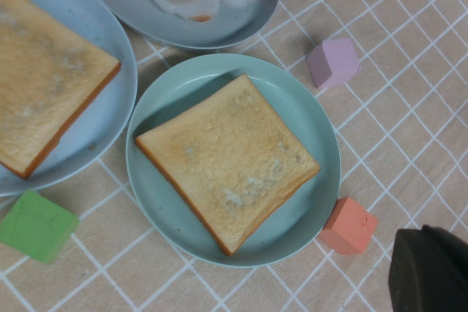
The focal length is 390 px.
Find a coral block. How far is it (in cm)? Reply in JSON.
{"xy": [350, 225], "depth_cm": 33.7}
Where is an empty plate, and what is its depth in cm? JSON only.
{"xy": [309, 112], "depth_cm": 38.1}
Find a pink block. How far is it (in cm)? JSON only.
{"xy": [334, 62], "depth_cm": 38.4}
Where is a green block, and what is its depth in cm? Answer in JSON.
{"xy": [34, 225], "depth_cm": 25.3}
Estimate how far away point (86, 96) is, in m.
0.305
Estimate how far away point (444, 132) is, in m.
0.463
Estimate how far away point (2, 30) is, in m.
0.298
